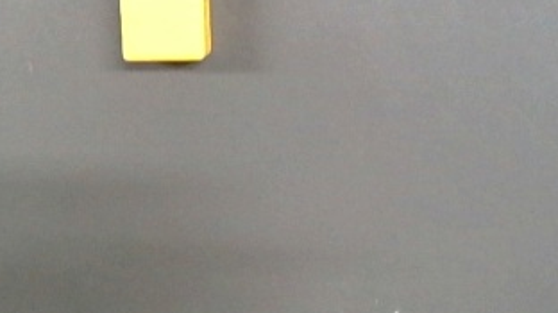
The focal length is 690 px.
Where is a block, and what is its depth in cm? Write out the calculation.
Location: (167, 27)
Opposite edges: (120, 17), (210, 17)
Apparent size = 210 − 120 = 90 px
Actual size ≈ 5.3 cm
Depth = focal length × actual size ÷ apparent size = 690 × 5.3 ÷ 90 = 40.6 cm
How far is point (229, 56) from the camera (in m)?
0.468
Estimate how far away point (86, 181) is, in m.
0.488
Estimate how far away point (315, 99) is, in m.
0.471
